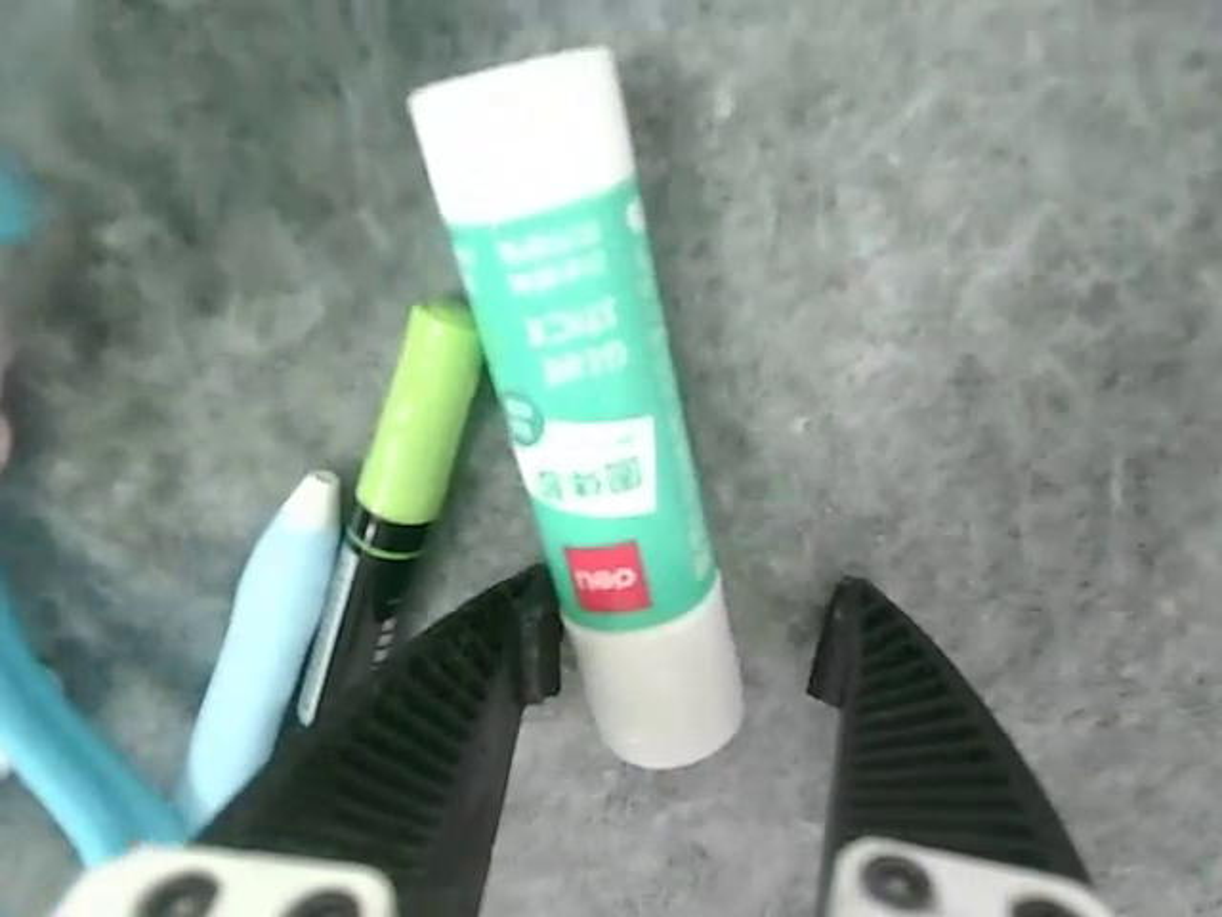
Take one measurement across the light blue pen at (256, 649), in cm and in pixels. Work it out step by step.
Physical size ≈ 1.0 cm
Edge pixels: (224, 640), (303, 664)
Size in the image = sqrt((303 - 224)^2 + (664 - 640)^2) = 83 px
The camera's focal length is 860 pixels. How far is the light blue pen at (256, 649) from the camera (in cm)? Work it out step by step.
Depth = focal length * physical size / size in the image = 860 * 1.0 / 83 = 10.4 cm
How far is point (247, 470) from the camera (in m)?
0.108
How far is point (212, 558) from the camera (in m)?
0.113
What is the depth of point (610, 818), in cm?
13.5
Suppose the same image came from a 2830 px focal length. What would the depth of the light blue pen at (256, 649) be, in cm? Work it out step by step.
Depth = focal length * physical size / size in the image = 2830 * 1.0 / 83 = 34.1 cm
